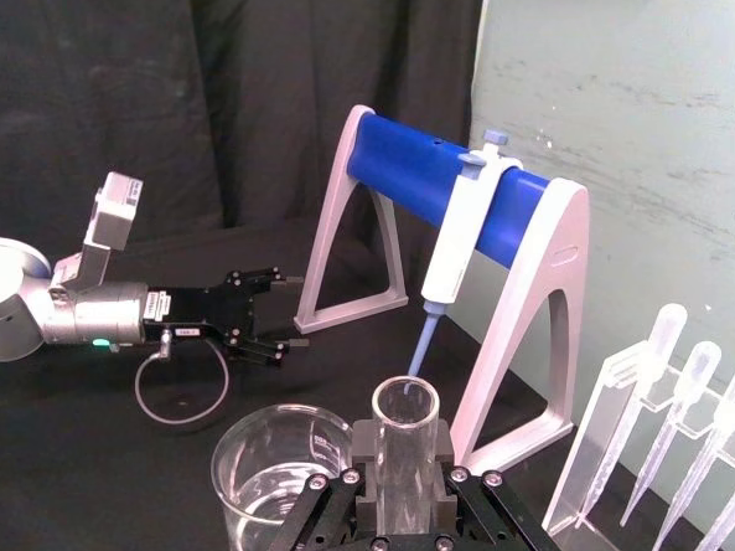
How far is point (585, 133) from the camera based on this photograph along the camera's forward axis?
0.761 meters

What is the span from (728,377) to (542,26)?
1.938ft

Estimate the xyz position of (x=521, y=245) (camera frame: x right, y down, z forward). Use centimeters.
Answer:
(11.3, -2.2, 36.0)

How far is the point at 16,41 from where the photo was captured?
65.3cm

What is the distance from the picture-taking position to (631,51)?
26.36 inches

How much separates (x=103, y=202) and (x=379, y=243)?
768 mm

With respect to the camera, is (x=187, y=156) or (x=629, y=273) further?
(x=187, y=156)

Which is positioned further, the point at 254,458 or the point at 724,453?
the point at 254,458

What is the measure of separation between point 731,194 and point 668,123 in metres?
0.123

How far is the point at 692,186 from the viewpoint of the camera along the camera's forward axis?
64.0 centimetres

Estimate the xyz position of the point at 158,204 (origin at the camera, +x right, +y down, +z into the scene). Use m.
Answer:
(-0.361, -0.123, 0.836)

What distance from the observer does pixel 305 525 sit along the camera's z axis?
0.385ft

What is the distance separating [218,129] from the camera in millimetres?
829

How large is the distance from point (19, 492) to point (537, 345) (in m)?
0.835

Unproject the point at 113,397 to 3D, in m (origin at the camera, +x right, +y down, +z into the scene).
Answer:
(-0.269, 0.130, 0.512)

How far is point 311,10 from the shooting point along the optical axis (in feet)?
2.578

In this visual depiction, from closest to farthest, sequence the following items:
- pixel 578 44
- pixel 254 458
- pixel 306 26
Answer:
1. pixel 254 458
2. pixel 578 44
3. pixel 306 26

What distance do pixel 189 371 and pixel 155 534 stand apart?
7.64 inches

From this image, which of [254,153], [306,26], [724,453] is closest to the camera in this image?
[724,453]

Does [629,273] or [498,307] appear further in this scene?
[629,273]

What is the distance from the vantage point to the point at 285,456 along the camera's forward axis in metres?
0.370

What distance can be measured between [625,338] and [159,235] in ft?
2.642

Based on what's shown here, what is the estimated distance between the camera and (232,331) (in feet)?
1.463
